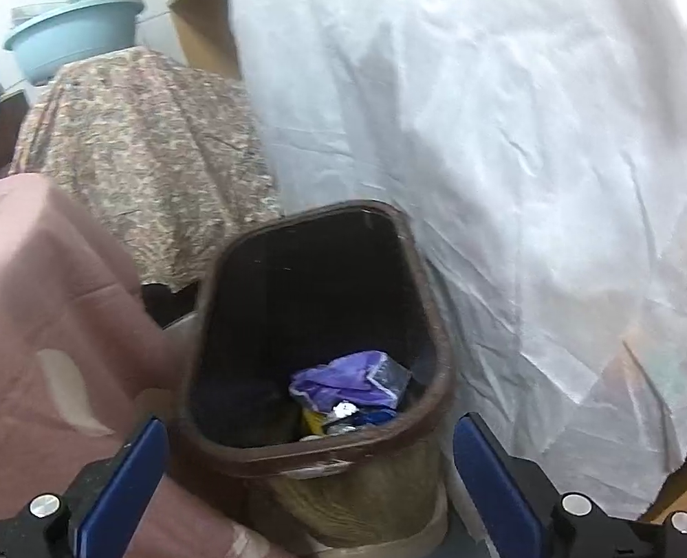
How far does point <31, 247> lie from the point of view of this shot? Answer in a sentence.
Along the camera's viewing axis, point <31, 247> is 20.9 cm out.
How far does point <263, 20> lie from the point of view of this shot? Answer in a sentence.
Along the camera's viewing axis, point <263, 20> is 48.6 cm out.
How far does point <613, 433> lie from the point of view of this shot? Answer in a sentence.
Along the camera's viewing axis, point <613, 433> is 23.0 cm out.
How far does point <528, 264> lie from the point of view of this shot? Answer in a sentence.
Along the camera's viewing axis, point <528, 264> is 24.2 cm out.
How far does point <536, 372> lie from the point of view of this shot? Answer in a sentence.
Along the camera's viewing axis, point <536, 372> is 25.8 cm out.
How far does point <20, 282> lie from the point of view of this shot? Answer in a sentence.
Along the camera's viewing axis, point <20, 282> is 18.7 cm out.
